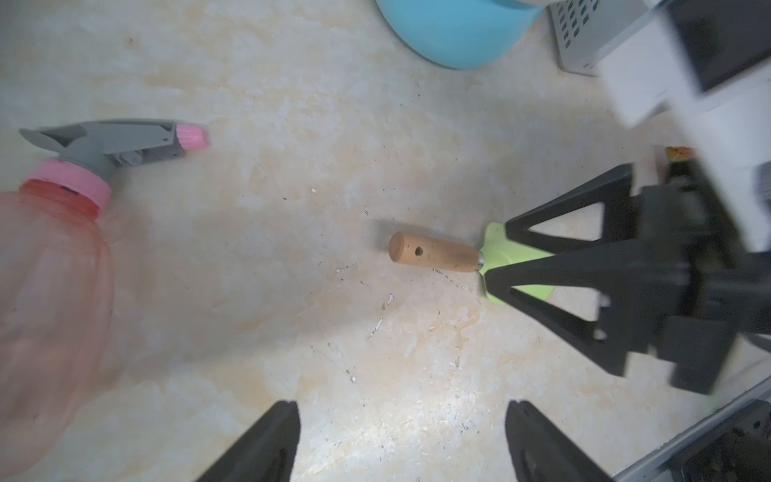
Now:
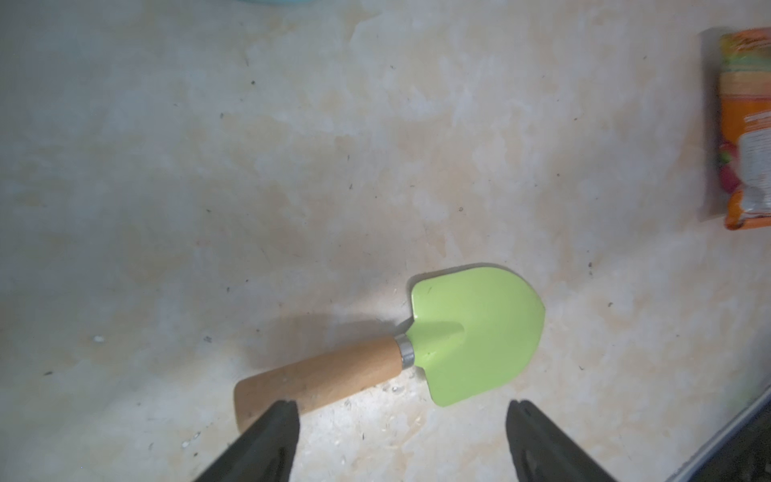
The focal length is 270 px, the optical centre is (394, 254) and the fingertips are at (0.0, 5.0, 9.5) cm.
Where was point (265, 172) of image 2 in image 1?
[415, 137]
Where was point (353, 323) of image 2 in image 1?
[446, 235]
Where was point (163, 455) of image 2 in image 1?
[324, 271]
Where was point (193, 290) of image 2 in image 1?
[366, 183]
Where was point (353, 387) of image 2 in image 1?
[447, 261]
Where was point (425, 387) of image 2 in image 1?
[481, 294]
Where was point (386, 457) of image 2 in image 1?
[451, 334]
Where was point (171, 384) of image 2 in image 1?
[341, 230]
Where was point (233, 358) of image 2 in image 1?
[376, 229]
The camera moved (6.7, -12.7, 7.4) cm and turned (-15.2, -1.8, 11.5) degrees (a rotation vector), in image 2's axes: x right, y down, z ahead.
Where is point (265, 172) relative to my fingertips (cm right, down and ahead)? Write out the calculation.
In image 1: (415, 137)
Lens distortion: small
Corrected for the turn = (415, 137) rotated by (15.2, 1.8, -11.5) degrees = (392, 35)
Shift in y = 35 - 172 = -137 px
Pixels from centre = 35 - 254 = -219 px
Depth = (focal length * move down - pixels from centre * move ahead) / shift = (270 * (-12.7) - (-219) * 7.4) / (-137) = (-3429 - (-1620.6)) / (-137) = -1808.4 / (-137) = 13.2 cm
Right of the camera ~ -6.3 cm
Down from the camera ~ -3.8 cm
From the fingertips = (right, down, depth) - fingertips = (-6.3, -3.8, 13.2) - (0.0, 5.0, 9.5) = (-6.3, -8.8, 3.7) cm
Would closing now pinch that exact spot? no
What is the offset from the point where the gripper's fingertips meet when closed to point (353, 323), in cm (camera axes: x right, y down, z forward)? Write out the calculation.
In image 1: (446, 235)
Lens distortion: small
Corrected for the turn = (446, 235) rotated by (15.2, 1.8, -11.5) degrees = (446, 148)
Shift in y = 148 - 323 = -175 px
Pixels from centre = 148 - 254 = -106 px
Depth = (focal length * move down - pixels from centre * move ahead) / shift = (270 * (-12.7) - (-106) * 7.4) / (-175) = (-3429 - (-784.4)) / (-175) = -2644.6 / (-175) = 15.1 cm
Right of the camera ~ -2.3 cm
Down from the camera ~ 3.6 cm
From the fingertips = (right, down, depth) - fingertips = (-2.3, 3.6, 15.1) - (0.0, 5.0, 9.5) = (-2.3, -1.4, 5.6) cm
Would closing now pinch that exact spot? no
